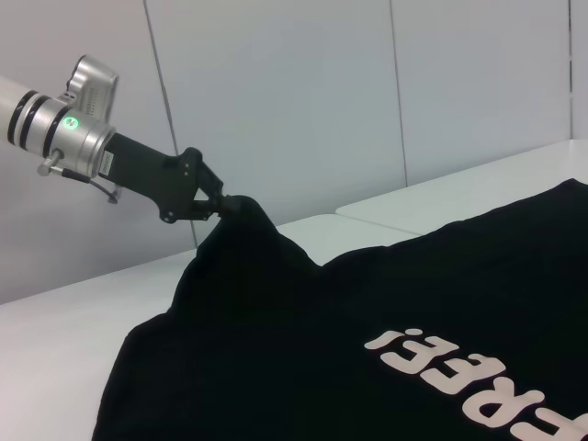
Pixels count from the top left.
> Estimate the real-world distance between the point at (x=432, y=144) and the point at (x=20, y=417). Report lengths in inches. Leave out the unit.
31.0
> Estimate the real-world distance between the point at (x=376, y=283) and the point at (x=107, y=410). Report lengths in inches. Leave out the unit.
10.9
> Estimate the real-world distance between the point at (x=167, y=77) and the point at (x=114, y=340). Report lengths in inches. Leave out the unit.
16.4
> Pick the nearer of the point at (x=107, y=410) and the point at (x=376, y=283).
point at (x=107, y=410)
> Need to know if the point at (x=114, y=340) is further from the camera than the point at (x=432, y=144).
no
